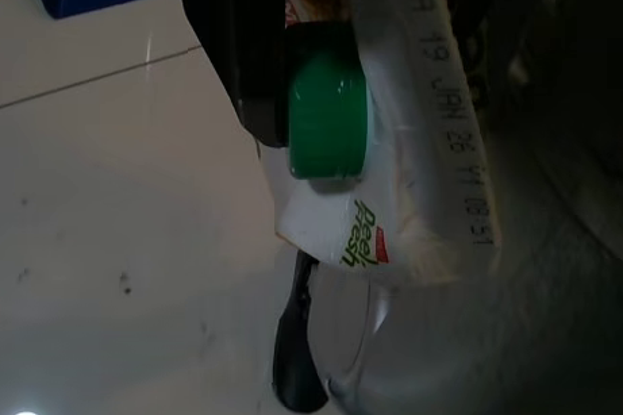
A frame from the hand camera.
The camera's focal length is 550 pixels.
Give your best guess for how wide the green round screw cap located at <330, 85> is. ~1.2 cm.
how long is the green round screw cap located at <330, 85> ~2.0 cm.
